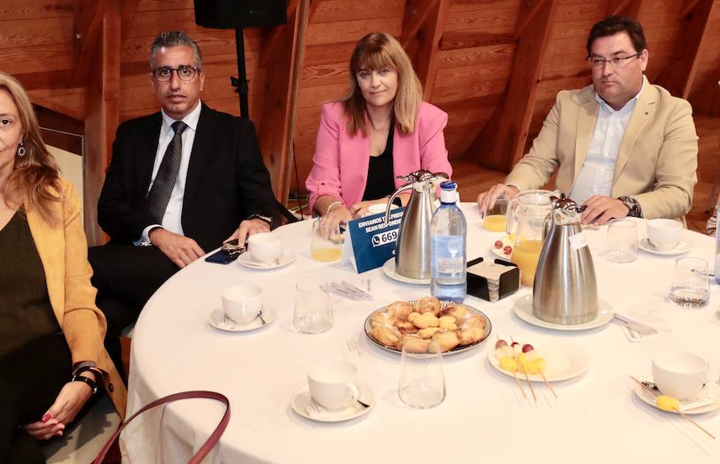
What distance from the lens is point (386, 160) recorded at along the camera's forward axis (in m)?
3.14

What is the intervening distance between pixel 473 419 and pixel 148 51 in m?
3.19

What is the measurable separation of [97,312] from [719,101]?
6903mm

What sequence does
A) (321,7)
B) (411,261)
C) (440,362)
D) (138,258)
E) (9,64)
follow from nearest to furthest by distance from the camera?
(440,362)
(411,261)
(138,258)
(9,64)
(321,7)

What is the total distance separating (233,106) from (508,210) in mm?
2722

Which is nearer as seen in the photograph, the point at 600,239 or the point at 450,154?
the point at 600,239

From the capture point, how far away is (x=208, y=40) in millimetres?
4321

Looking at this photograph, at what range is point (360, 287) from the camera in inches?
78.5

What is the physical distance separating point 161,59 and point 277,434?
5.75 feet

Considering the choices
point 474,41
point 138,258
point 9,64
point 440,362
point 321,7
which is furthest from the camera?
point 474,41

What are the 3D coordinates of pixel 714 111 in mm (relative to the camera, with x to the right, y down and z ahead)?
(3272, -1110, 7796)

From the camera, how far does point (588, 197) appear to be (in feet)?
9.83

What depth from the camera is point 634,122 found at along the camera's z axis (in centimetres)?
287

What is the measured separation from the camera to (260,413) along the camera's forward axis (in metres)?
1.47

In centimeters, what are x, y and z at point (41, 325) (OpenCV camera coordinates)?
(-80, 24, 217)

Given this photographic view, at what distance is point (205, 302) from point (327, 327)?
0.32 meters

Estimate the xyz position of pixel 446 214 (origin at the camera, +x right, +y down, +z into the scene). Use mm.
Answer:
(192, -39, 1885)

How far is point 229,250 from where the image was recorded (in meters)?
2.24

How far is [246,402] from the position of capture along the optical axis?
59.1 inches

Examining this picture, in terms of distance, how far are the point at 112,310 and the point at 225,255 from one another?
59 cm

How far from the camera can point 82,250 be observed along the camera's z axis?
2225 mm

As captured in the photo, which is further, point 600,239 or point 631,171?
point 631,171

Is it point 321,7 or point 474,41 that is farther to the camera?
point 474,41
